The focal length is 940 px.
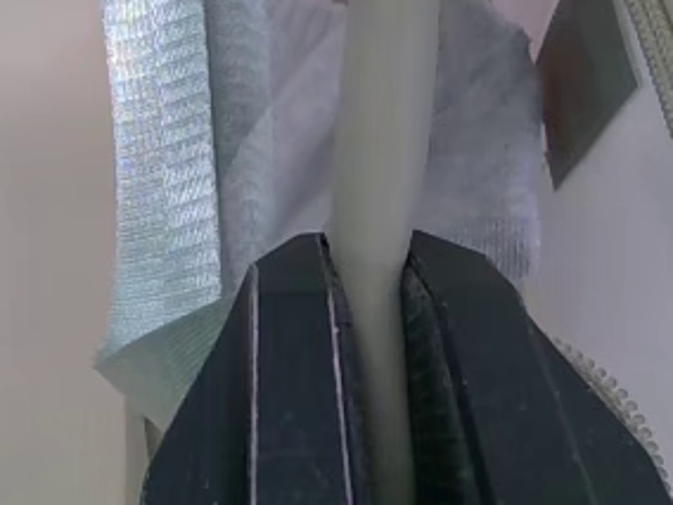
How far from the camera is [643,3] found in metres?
0.106

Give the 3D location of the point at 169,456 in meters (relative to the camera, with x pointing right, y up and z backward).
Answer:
(-0.012, -0.014, -0.064)

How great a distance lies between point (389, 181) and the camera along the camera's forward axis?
0.085 m

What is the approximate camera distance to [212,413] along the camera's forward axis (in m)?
0.067

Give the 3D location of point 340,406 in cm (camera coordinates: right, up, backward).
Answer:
(0.0, -1.1, -6.6)

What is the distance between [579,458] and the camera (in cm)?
6.3

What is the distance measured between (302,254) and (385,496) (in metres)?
0.022

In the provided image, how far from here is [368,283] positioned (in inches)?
3.23

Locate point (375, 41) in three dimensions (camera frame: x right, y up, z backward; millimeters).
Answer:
(4, 20, -87)

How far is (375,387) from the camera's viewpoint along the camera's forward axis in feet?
0.257

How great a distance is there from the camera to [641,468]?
64mm

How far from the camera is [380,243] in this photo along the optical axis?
0.083 meters

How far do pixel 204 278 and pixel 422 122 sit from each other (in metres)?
0.043

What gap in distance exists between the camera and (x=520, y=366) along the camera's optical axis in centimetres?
6.9
